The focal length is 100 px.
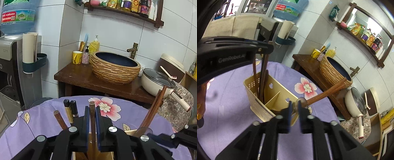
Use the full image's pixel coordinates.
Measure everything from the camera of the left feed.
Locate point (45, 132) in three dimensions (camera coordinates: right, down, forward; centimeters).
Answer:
(-17.6, 17.7, 28.4)

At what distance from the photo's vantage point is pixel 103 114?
42.3 cm

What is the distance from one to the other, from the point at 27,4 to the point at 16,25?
0.145 m

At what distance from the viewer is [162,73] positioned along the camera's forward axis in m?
0.734

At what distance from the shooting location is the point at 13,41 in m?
0.382

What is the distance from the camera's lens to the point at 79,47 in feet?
3.179

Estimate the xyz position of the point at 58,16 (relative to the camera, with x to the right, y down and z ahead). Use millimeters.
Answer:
(-255, -417, 553)

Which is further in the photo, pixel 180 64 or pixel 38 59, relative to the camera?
pixel 180 64

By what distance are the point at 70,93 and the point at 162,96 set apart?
0.651 m

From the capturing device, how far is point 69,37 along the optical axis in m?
0.752

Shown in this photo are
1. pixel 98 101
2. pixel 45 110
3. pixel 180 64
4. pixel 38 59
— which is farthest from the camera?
pixel 180 64

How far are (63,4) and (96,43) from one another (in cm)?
48.7

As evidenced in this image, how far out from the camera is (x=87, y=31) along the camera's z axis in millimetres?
952

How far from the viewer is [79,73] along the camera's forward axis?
75.7cm

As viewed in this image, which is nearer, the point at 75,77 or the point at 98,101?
the point at 98,101

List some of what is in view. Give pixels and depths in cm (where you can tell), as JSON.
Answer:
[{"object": "wooden counter", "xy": [78, 78], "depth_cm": 69.5}, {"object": "woven basin", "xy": [115, 67], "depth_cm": 61.4}, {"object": "water dispenser", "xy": [12, 67]}, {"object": "dark wooden stick-like utensil", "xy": [92, 121]}]

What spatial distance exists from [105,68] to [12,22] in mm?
655

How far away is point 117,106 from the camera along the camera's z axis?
0.499 meters
